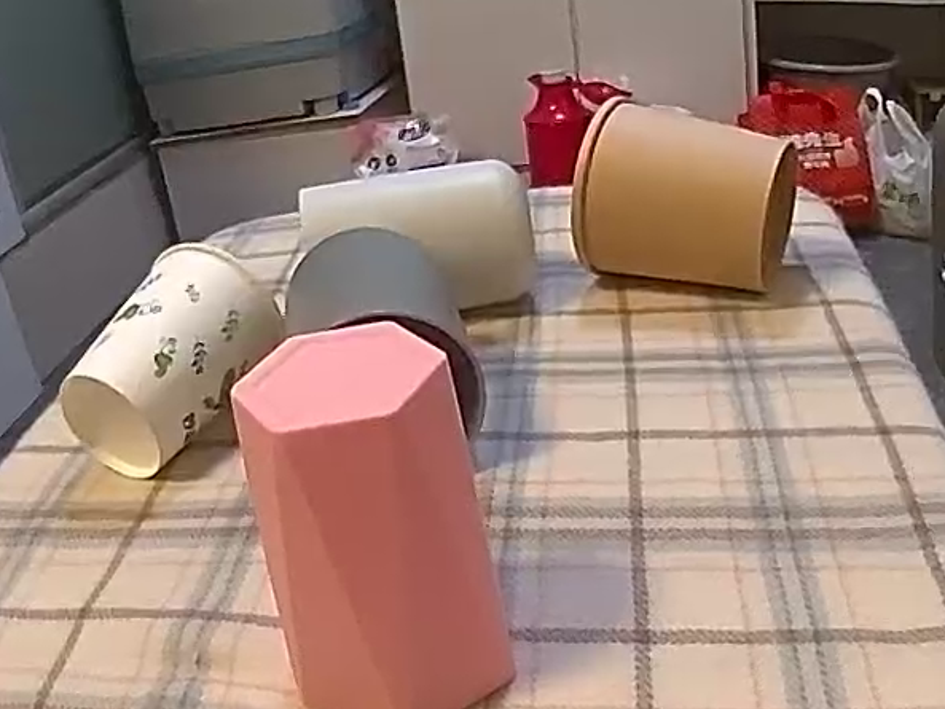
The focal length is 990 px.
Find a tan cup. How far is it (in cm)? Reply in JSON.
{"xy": [678, 196], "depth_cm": 42.3}
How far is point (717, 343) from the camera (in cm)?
41.7
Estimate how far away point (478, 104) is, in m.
1.907
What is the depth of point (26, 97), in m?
1.577
